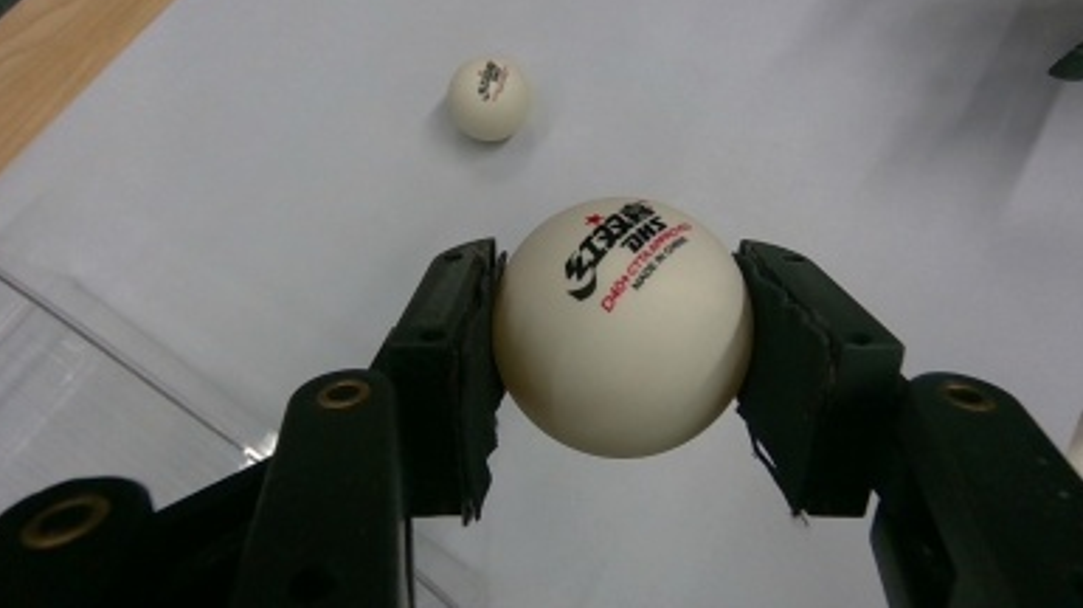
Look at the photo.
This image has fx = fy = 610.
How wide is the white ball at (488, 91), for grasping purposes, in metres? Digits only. 0.04
